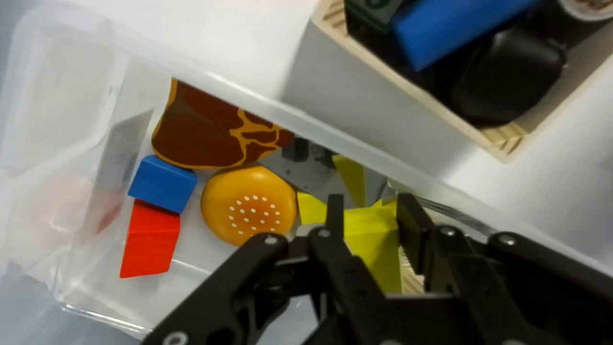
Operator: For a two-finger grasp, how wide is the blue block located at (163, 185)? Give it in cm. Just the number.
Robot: 3.6
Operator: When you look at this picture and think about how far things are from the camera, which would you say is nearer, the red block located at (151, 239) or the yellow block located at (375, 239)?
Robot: yellow block
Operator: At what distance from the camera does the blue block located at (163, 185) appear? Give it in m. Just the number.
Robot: 0.230
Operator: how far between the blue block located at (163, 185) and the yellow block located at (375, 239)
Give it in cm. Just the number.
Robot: 14.5
